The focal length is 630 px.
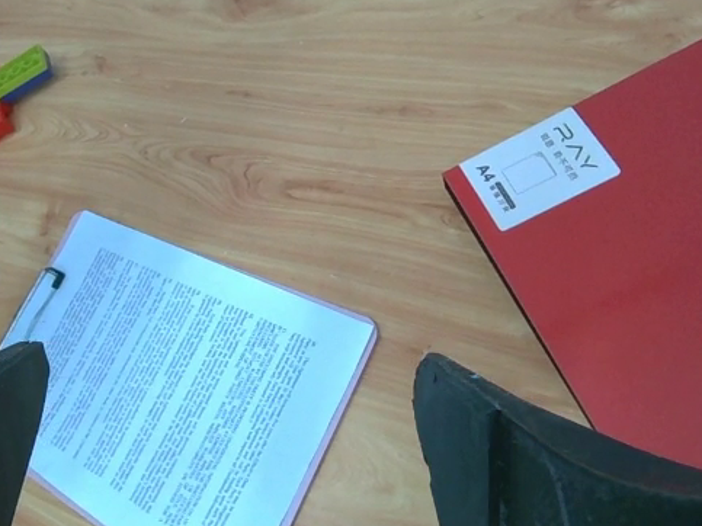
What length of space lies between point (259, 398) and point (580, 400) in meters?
0.204

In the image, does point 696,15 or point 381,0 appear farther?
point 381,0

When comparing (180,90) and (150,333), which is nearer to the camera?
(150,333)

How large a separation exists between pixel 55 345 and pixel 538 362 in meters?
0.376

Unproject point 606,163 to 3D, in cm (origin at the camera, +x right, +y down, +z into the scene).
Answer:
(15.7, -6.2, 42.2)

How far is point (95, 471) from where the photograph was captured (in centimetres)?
44.3

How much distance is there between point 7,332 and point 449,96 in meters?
0.421

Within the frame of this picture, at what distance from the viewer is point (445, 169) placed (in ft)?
1.545

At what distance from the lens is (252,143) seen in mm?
527

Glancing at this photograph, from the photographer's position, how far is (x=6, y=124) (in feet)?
2.009

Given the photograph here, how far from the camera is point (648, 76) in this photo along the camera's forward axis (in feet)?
1.444

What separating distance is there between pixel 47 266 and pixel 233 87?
9.24 inches

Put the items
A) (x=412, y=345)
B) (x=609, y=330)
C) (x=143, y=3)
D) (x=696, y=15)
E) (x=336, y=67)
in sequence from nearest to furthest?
(x=609, y=330) < (x=412, y=345) < (x=696, y=15) < (x=336, y=67) < (x=143, y=3)

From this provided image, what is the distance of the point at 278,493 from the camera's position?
40.5cm

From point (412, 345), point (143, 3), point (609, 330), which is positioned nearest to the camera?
point (609, 330)

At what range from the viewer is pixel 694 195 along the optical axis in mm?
407

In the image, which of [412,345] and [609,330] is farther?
[412,345]

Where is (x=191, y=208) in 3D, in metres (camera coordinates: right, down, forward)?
(-0.136, -0.046, 0.517)

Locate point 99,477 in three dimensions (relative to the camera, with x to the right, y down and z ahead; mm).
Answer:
(-188, 161, 439)

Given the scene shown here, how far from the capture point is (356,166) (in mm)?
490

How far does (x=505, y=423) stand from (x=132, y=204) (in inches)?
19.51

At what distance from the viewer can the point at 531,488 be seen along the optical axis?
0.088 meters

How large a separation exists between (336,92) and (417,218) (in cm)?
14.0
